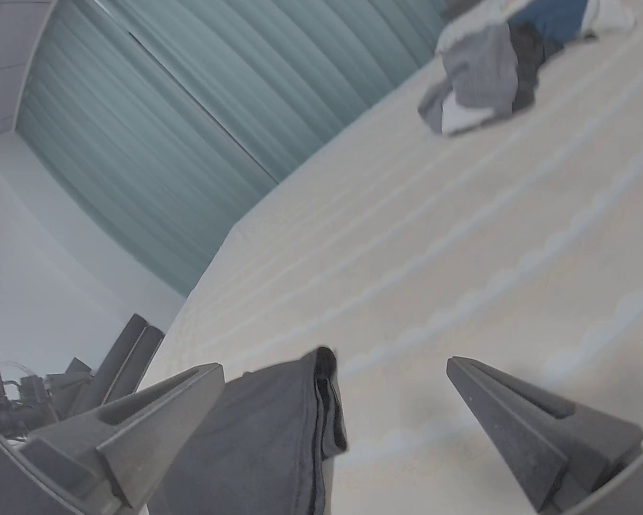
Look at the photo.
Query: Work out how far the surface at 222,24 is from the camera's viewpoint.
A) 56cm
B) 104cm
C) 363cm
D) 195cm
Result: B)
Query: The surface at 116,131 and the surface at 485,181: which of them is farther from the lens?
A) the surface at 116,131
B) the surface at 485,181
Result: A)
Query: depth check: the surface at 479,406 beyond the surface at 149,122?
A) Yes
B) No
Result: B)
